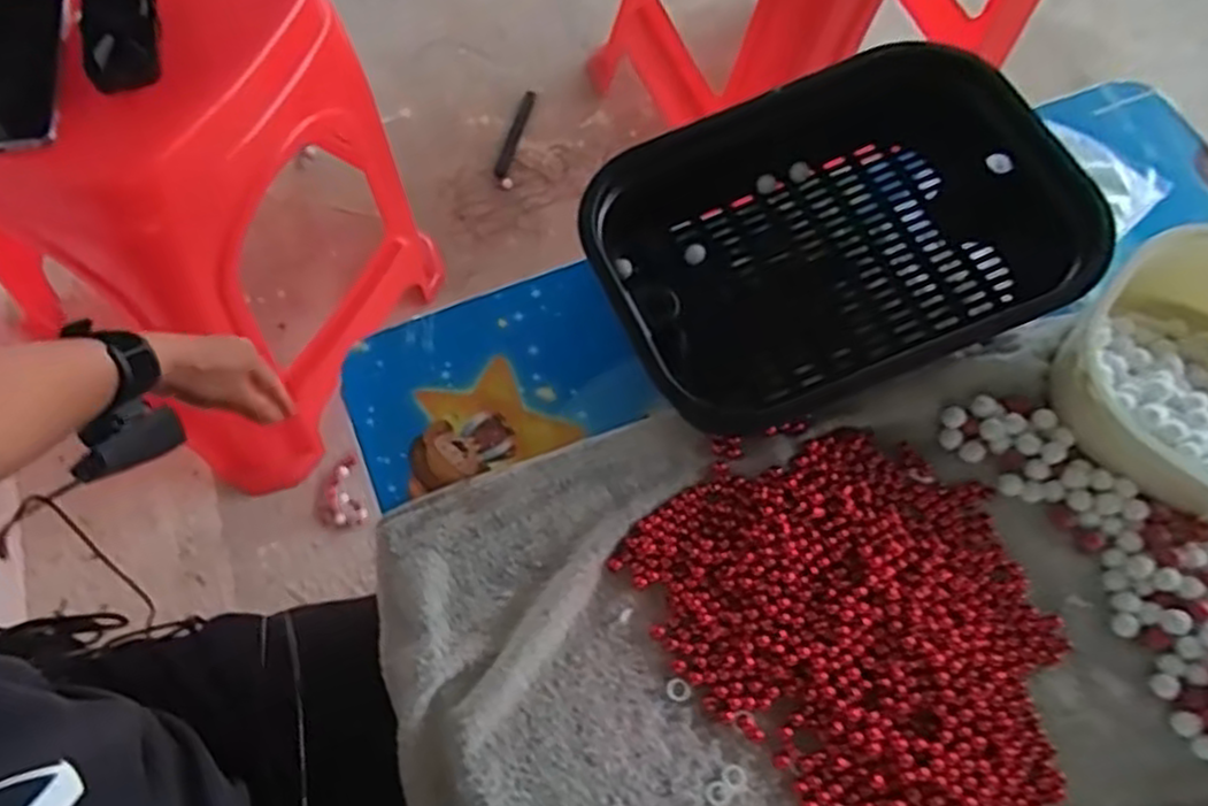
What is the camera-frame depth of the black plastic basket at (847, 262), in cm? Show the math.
Edges: (628, 337), (1063, 144)
Actual span parallel to the image plane ≈ 27.2 cm
Apparent span = √((1063 − 628)² + (337 − 144)²) = 476 px
Focal length ≈ 830 px
Distance from the camera = focal length × actual span / apparent span = 830 × 27.2 / 476 = 47.4 cm
